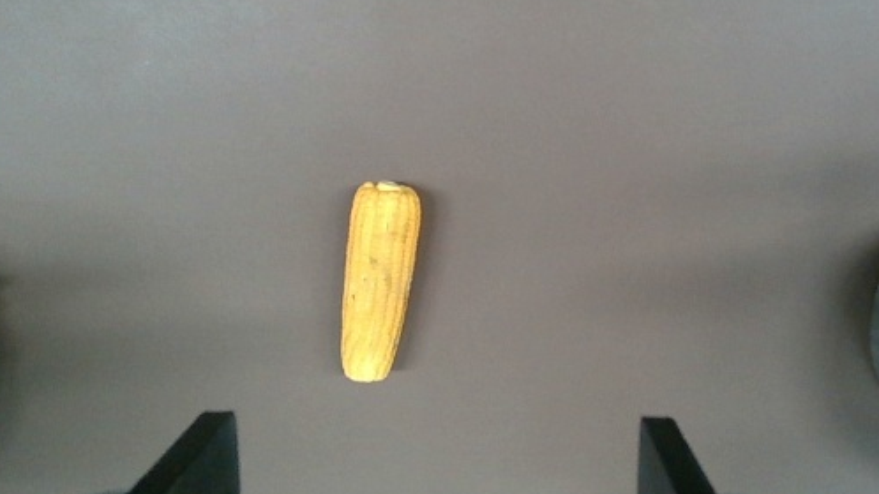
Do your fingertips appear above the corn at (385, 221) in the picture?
No.

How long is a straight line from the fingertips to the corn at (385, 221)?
I estimate 33.3 centimeters.

